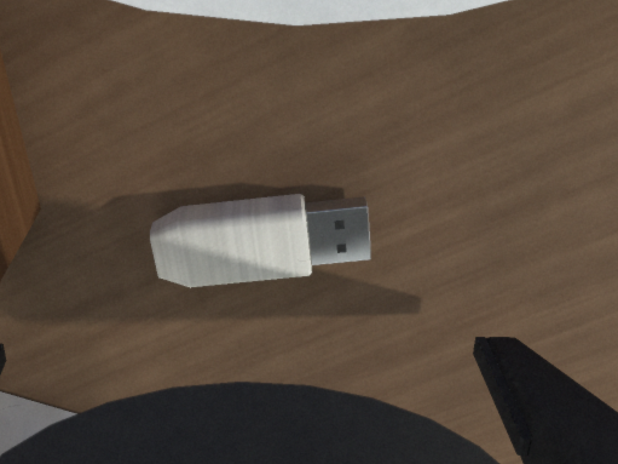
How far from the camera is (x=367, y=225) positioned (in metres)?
0.153

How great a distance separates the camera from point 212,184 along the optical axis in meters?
0.155

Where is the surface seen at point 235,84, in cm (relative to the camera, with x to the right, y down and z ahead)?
(-1.4, -2.7, 14.5)

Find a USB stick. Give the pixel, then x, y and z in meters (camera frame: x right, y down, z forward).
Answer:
[258, 239], at (-0.010, 0.001, 0.150)

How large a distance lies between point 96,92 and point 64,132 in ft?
0.035

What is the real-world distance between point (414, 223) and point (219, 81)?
49 mm

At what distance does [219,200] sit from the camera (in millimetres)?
157

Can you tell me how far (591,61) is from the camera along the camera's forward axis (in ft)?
0.481

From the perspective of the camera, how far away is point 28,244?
0.524 ft

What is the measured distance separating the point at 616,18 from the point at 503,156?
31 millimetres

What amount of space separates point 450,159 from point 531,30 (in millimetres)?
27

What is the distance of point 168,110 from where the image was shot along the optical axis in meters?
0.147

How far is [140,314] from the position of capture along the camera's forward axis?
0.169m

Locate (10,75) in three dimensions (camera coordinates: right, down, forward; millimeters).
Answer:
(-56, -29, 142)

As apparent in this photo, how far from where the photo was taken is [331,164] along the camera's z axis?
15.4 cm
